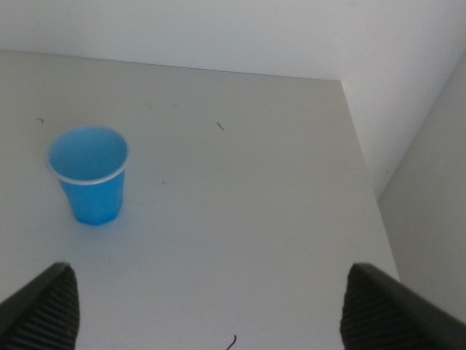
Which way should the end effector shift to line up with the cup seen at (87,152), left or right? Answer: left
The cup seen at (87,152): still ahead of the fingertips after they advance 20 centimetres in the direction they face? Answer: yes
